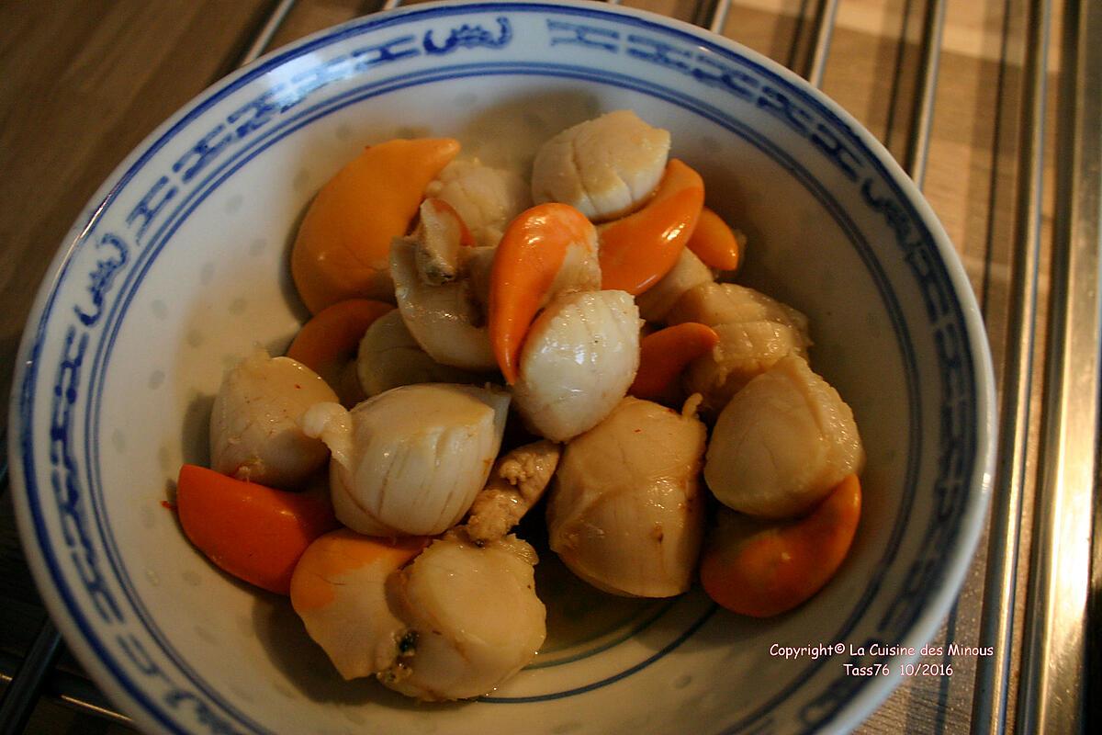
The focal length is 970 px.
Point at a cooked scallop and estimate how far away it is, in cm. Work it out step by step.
Location: (411, 457)
Edges: (330, 482), (503, 424)
Size in the image = sqrt((503 - 330)**2 + (482 - 424)**2) = 182 px
Actual size ~ 3.2 cm
Depth = focal length * actual size / size in the image = 970 * 3.2 / 182 = 17.1 cm
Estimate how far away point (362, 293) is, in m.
0.21
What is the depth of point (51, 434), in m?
0.16
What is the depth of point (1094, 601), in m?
0.21
